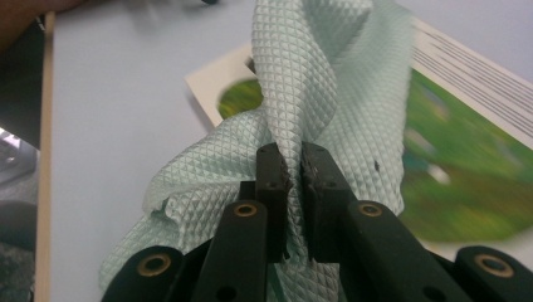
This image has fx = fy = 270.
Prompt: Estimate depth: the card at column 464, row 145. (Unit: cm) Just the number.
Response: 11

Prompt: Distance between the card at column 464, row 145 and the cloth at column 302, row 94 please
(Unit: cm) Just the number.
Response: 7

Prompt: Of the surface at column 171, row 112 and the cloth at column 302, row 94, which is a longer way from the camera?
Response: surface at column 171, row 112

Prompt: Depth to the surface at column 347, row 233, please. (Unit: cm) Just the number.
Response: 6

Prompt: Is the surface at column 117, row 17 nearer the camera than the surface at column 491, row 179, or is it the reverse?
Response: surface at column 491, row 179

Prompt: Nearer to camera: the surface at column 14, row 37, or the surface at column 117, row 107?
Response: surface at column 117, row 107

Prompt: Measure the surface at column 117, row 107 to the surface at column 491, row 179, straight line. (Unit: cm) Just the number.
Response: 20

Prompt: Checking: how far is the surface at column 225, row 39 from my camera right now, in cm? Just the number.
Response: 20

